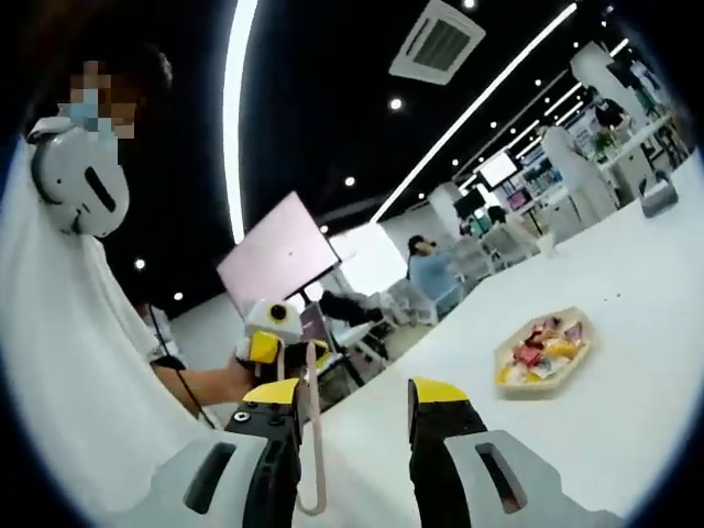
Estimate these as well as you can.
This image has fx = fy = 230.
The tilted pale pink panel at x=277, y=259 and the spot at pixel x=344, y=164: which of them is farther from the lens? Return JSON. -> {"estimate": "spot at pixel x=344, y=164"}
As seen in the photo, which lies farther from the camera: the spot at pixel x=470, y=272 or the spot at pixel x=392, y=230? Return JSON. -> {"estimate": "spot at pixel x=392, y=230"}
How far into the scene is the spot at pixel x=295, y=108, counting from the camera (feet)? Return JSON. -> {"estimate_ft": 6.1}
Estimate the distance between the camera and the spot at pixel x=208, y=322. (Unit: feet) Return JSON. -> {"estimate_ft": 12.6}
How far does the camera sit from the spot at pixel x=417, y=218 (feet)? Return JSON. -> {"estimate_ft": 19.0}
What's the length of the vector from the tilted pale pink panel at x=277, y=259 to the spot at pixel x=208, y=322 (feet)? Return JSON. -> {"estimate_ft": 13.2}
